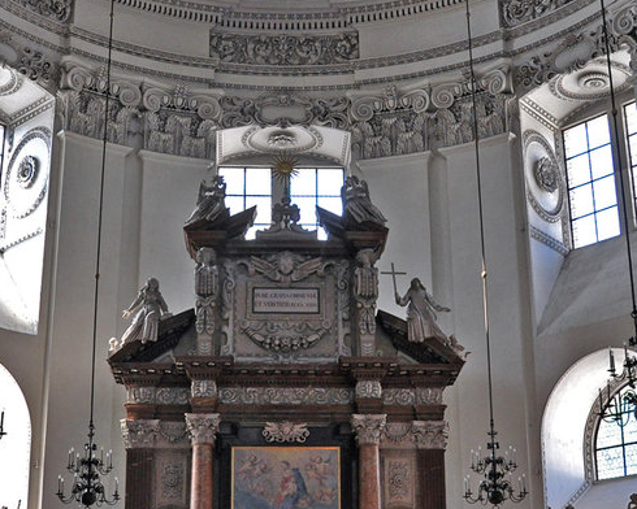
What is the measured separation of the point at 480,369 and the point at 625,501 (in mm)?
2863

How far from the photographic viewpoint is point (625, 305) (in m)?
18.4

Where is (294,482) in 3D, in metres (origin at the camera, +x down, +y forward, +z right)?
(3.22, 17.81, -0.34)

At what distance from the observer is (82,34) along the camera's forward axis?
68.6 feet

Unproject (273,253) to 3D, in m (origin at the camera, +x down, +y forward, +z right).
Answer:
(-0.01, 18.98, -0.68)

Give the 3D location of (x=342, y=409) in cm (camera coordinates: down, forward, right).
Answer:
(224, 1821, 35)

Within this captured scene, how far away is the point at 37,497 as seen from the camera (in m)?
18.1

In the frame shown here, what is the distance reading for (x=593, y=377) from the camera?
19.0 m

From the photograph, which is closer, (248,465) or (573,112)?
(248,465)

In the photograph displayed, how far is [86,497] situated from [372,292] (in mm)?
5354

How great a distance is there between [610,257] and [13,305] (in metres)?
9.24

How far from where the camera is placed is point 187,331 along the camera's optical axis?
18.7m

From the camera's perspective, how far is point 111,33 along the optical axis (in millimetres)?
19900

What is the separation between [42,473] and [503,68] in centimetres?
975

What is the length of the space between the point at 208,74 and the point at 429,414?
24.4ft

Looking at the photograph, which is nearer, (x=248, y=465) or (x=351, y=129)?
(x=248, y=465)

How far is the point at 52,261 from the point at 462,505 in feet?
23.7

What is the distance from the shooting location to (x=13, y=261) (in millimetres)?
20077

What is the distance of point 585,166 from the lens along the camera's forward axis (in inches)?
821

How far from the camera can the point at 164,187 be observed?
68.3 feet
